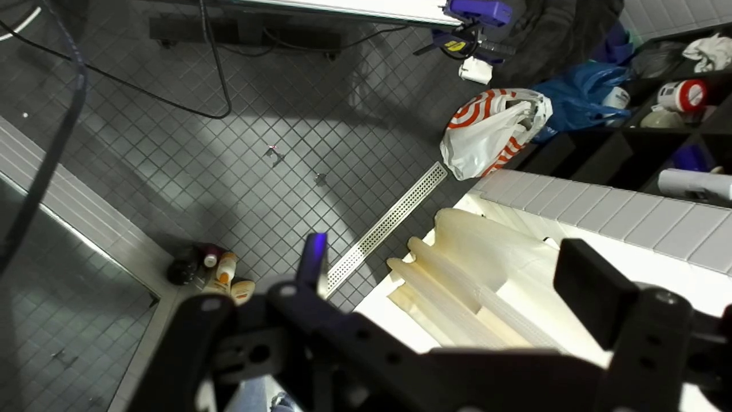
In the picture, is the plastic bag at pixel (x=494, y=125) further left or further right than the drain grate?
Right.
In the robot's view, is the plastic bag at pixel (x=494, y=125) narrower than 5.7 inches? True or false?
False.
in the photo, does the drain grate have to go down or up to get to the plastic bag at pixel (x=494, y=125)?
Up.
